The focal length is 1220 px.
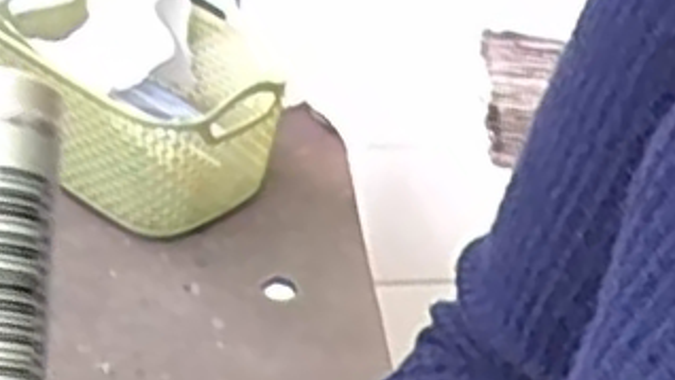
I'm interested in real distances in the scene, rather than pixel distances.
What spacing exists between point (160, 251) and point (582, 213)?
1.365 ft

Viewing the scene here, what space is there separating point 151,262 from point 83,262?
0.04 meters

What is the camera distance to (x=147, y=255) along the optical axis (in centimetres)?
65.9

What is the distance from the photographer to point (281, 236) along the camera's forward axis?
0.69m

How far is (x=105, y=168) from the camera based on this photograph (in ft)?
2.10

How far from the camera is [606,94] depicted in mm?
265

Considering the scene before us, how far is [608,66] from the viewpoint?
26.6 centimetres

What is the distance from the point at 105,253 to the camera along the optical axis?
0.65 m

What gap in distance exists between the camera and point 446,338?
1.131ft

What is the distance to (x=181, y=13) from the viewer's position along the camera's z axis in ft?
2.33

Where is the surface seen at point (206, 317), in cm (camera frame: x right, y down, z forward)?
(-6.7, 6.6, 62.3)

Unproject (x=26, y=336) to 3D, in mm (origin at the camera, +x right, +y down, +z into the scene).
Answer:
(-35, 16, 133)

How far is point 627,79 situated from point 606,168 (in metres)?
0.02

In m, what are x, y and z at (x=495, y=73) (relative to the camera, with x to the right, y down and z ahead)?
(0.322, -0.239, 2.556)

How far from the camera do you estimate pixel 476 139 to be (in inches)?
109.67

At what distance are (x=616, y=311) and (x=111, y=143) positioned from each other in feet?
1.50

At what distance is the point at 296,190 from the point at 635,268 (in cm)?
53.8

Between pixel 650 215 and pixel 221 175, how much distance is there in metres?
0.47
